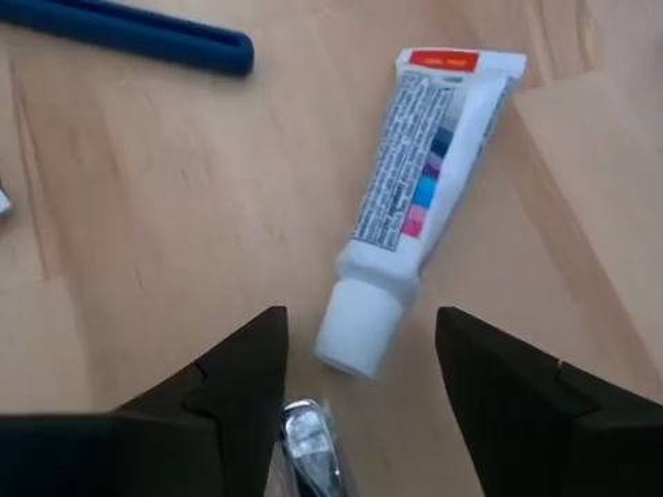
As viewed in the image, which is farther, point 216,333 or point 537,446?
point 216,333

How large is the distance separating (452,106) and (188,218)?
75 millimetres

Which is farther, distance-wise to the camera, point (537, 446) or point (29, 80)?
point (29, 80)

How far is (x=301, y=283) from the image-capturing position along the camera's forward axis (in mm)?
117

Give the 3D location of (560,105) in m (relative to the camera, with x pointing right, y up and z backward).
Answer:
(0.074, 0.046, -0.146)

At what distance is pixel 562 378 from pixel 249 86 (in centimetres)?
11.1

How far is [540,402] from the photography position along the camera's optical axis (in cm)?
6.4

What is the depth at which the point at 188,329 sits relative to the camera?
11.0 centimetres

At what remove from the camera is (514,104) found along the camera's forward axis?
0.470ft

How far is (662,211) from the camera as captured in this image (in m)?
0.139

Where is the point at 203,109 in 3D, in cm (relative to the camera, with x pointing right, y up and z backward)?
(-3.7, 4.0, -12.8)

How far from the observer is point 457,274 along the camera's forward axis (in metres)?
0.123

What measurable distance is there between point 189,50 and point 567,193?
0.118 metres

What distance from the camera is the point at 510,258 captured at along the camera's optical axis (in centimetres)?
12.7

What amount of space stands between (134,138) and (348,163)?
0.197 feet

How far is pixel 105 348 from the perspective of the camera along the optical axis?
0.106m

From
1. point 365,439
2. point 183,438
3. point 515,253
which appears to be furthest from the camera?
point 515,253
